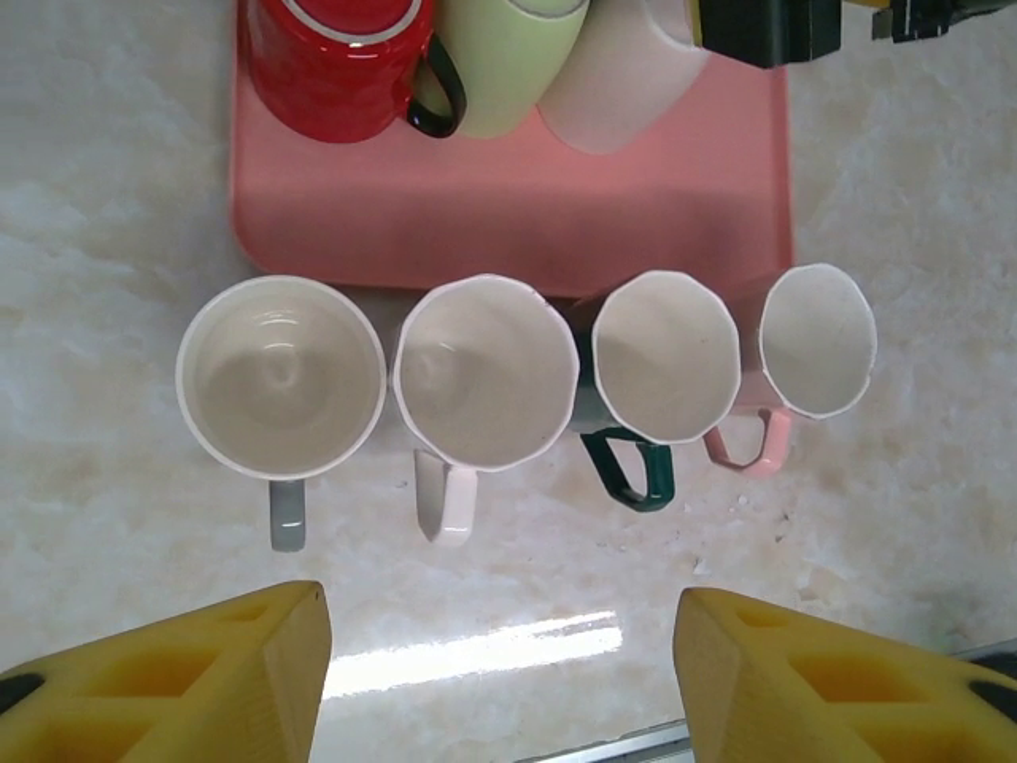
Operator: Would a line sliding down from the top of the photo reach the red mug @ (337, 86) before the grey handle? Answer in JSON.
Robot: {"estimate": "yes"}
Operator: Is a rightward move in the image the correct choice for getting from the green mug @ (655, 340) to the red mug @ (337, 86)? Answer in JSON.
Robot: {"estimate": "no"}
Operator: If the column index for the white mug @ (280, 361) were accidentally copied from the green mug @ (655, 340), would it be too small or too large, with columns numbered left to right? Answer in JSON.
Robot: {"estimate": "too large"}
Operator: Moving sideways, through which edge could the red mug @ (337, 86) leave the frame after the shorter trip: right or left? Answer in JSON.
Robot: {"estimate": "left"}
